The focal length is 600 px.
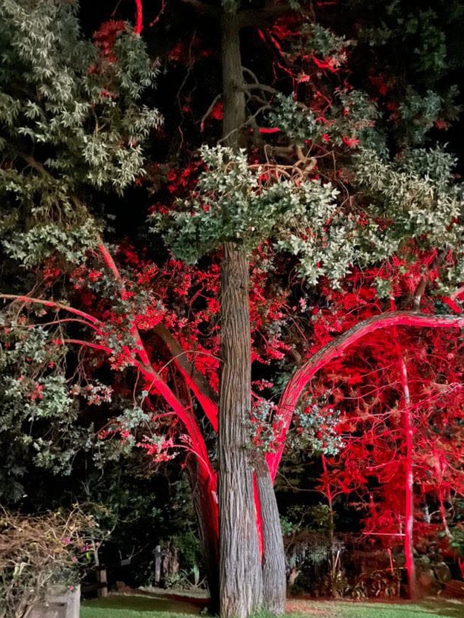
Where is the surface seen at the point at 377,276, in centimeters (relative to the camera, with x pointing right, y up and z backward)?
(197, 44, -809)

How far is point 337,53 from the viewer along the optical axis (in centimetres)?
865

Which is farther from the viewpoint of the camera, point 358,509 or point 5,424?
point 358,509

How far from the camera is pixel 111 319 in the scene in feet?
30.6

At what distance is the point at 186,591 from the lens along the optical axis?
12721 millimetres

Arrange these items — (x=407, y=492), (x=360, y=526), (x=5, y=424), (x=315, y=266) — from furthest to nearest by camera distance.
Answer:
1. (x=360, y=526)
2. (x=407, y=492)
3. (x=5, y=424)
4. (x=315, y=266)

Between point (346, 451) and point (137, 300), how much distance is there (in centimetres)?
597

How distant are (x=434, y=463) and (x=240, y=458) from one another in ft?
13.7

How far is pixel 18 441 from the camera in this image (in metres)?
10.8

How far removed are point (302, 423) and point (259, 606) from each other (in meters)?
2.56

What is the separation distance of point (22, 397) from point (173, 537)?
6327mm

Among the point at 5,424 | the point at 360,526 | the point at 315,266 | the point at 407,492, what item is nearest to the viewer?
the point at 315,266

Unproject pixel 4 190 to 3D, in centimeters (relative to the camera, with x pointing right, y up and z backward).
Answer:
(-309, 161, -816)

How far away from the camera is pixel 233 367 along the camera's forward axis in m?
8.83

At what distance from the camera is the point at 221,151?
24.7 feet

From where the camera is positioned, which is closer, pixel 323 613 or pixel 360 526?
pixel 323 613

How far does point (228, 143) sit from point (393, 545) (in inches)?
327

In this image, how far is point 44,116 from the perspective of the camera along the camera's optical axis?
7.51 metres

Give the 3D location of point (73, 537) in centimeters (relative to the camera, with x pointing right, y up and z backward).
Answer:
(-184, -266, -689)

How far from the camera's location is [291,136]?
868 cm

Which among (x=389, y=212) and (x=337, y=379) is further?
(x=337, y=379)

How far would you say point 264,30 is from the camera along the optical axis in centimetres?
1016

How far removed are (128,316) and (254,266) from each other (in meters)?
2.49
